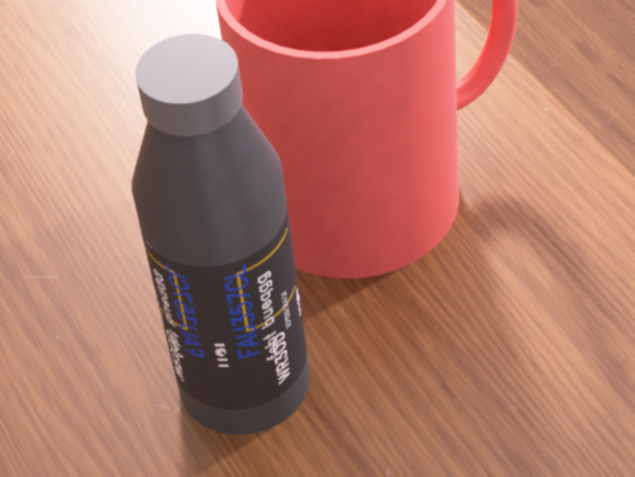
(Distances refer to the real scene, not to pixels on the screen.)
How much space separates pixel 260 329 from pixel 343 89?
8.4cm

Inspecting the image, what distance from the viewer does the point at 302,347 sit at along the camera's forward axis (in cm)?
56.5

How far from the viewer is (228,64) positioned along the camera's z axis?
47.6 cm

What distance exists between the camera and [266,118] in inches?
22.34

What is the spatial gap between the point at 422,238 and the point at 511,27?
0.289 ft

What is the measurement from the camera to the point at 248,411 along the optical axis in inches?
22.18

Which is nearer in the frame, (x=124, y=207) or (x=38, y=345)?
(x=38, y=345)

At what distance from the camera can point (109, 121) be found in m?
0.684

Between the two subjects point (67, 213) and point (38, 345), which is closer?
point (38, 345)

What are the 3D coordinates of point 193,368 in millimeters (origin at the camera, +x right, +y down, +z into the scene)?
(-41, 43, 550)

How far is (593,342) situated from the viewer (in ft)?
1.929

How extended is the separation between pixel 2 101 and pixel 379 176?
19.9 centimetres

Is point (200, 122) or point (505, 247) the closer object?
point (200, 122)

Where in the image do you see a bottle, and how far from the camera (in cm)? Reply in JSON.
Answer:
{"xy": [217, 239], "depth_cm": 49.8}

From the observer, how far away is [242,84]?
1.859 ft

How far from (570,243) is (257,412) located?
0.461 ft

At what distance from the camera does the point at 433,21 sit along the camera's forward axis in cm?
54.4

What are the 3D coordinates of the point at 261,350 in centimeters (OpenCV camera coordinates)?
(-1.8, 3.7, 54.2)
